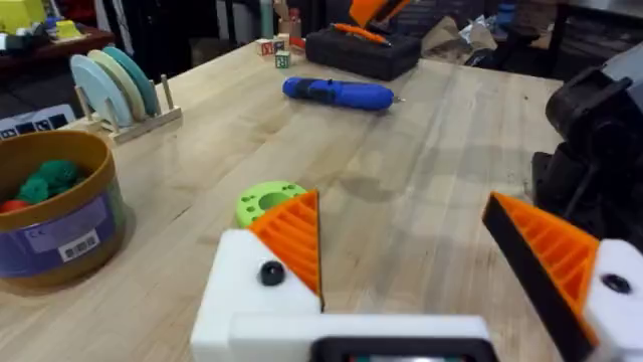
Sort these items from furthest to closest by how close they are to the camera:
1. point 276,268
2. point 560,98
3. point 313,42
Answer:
1. point 313,42
2. point 560,98
3. point 276,268

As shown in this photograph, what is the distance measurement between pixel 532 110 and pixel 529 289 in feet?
2.076

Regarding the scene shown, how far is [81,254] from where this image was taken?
0.331m

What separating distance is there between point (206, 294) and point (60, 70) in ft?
5.311

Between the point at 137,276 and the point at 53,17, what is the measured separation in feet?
5.218

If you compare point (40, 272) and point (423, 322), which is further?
point (40, 272)

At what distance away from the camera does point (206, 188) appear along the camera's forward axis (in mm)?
468

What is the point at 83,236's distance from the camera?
0.325 metres

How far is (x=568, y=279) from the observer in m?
0.154

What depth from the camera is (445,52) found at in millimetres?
1561

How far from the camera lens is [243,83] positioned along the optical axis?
0.761 m

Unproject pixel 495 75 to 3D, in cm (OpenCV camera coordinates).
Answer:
(40.2, -24.7, 83.2)

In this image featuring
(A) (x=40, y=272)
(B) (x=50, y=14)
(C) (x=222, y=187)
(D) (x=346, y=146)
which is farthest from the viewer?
(B) (x=50, y=14)

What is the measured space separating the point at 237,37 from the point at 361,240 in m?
2.801

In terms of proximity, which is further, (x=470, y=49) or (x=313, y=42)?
(x=470, y=49)

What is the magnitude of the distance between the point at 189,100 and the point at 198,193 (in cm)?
30.3

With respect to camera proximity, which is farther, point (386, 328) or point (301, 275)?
point (301, 275)

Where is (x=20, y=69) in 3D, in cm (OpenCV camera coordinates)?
(-104.2, -40.1, 128.0)

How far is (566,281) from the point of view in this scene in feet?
0.500

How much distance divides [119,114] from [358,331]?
1.842 ft

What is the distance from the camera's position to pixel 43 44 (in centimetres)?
129.0

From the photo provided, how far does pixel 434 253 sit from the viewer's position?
38.6 centimetres

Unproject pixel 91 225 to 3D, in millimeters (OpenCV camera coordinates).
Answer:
(-203, 37, 328)
